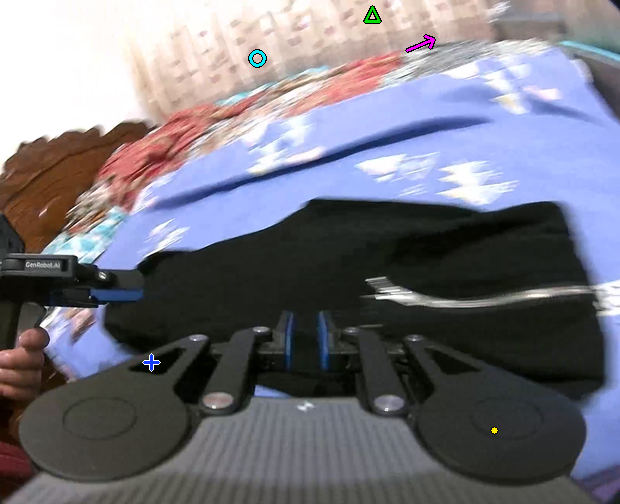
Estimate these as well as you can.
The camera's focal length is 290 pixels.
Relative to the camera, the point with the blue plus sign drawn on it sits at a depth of 7.2 cm.
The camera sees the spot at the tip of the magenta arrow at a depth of 87.5 cm.
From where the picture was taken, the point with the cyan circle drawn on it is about 107.9 cm away.
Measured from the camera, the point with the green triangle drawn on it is 86.5 cm away.
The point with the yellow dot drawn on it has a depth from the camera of 4.3 cm.
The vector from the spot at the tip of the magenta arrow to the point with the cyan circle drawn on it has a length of 79.7 cm.
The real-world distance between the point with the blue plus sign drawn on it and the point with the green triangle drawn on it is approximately 135.1 cm.
